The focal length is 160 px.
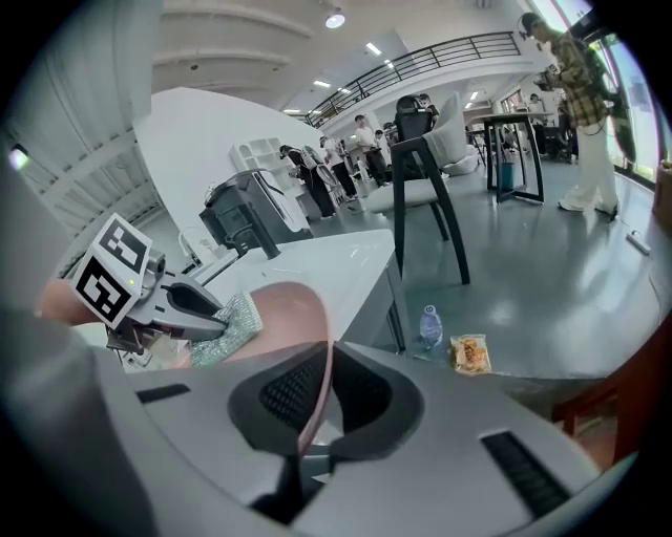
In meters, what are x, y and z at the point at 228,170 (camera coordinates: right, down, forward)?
(-1.677, -1.475, 1.998)

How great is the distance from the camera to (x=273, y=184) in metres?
1.53

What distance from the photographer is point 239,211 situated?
392mm

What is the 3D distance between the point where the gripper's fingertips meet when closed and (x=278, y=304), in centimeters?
10.1

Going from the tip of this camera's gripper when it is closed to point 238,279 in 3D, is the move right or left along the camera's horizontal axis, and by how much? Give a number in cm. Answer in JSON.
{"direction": "left", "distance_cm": 30.3}

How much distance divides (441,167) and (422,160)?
0.07 metres

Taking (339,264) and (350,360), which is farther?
(339,264)

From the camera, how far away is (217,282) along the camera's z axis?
57.1 centimetres

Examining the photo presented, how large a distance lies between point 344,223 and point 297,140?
2.49 m

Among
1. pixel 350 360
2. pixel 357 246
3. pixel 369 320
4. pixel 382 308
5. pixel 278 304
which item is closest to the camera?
pixel 350 360

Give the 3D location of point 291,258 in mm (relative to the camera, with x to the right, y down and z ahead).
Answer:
(-111, -14, 393)

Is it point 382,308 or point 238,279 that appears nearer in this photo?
point 382,308

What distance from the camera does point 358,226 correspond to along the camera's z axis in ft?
6.34

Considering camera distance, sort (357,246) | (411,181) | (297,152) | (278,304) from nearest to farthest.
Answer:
(278,304)
(357,246)
(411,181)
(297,152)

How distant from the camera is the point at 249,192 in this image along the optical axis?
1.29 metres

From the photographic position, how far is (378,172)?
1.56 metres

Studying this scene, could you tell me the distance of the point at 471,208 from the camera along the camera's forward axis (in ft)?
3.67

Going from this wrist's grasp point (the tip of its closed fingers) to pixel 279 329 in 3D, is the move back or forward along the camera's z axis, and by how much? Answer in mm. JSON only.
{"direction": "forward", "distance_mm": 62}

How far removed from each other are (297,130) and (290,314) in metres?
4.23

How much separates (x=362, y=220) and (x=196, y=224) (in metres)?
2.06

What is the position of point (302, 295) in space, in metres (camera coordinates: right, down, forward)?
(-0.035, 0.033, 0.166)

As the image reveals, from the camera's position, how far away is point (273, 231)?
1496 millimetres

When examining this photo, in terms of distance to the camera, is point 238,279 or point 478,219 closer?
point 238,279

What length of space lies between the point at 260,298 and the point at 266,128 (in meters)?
3.69

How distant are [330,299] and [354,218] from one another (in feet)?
7.16

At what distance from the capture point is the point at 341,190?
3362 mm

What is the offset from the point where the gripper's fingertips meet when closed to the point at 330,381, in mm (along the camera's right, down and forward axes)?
(4, 28, -12)
